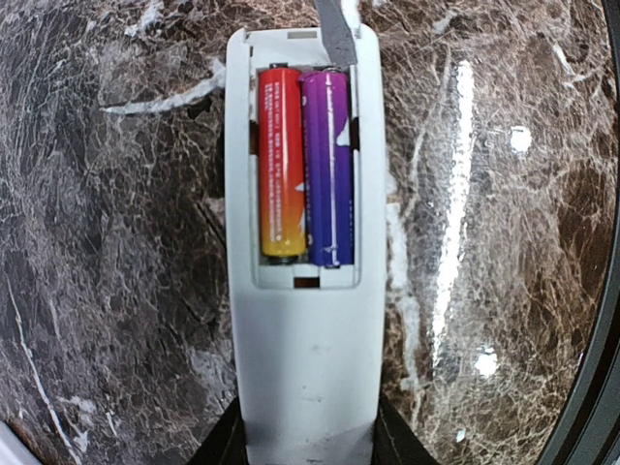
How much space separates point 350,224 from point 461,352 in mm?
56

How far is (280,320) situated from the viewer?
7.3cm

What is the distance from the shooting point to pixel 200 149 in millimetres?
94

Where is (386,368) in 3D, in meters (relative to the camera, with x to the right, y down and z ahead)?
(0.025, 0.041, 0.093)

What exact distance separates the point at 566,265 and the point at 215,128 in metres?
0.117

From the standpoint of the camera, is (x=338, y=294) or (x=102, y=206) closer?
(x=338, y=294)

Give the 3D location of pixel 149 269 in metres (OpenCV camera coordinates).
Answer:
(-0.049, 0.012, 0.100)

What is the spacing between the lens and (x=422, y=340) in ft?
0.296

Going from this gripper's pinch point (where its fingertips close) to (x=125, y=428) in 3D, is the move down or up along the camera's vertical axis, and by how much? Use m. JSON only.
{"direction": "down", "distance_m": 0.029}

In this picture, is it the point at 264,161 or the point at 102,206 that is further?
the point at 102,206

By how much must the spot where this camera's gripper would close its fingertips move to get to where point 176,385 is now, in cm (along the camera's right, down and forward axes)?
(-4.6, -0.1, 1.1)

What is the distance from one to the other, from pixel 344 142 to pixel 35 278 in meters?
0.136

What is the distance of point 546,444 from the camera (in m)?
0.086

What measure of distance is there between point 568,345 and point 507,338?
2.7cm

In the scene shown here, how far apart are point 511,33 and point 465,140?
0.139 feet

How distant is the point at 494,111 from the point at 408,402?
0.302 ft

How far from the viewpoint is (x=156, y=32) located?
9.3cm

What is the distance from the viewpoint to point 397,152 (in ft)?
0.284

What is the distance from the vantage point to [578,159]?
0.078 meters

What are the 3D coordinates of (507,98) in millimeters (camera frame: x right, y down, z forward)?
(61, -40, 80)

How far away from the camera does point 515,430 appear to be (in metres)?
0.088

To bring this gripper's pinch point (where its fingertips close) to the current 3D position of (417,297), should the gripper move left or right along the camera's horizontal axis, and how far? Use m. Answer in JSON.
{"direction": "right", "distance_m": 0.030}

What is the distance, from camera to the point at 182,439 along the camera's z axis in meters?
0.106

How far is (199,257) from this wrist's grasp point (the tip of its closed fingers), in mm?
58

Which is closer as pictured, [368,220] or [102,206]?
[368,220]
